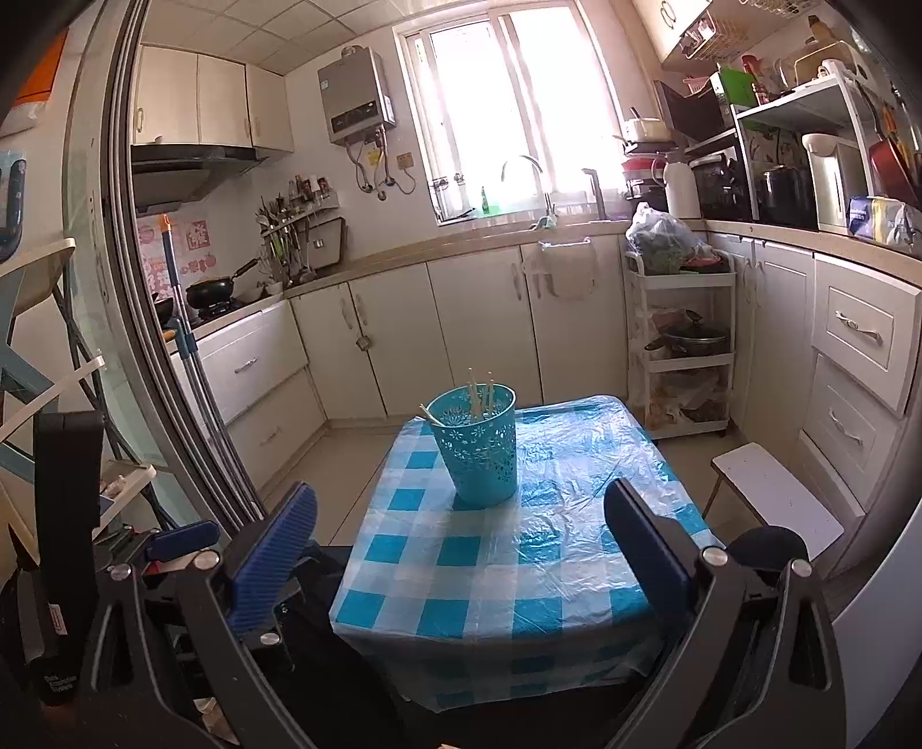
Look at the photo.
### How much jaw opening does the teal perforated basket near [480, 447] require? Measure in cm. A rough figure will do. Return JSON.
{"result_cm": 11}

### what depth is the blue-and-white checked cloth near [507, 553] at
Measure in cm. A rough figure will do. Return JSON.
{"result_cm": 43}

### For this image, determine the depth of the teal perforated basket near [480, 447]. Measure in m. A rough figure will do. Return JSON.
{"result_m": 0.48}

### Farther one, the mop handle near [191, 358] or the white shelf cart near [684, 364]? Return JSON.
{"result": "white shelf cart"}

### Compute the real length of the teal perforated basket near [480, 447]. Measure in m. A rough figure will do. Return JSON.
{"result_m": 0.20}

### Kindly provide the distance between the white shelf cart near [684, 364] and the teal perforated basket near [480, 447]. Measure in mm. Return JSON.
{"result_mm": 900}

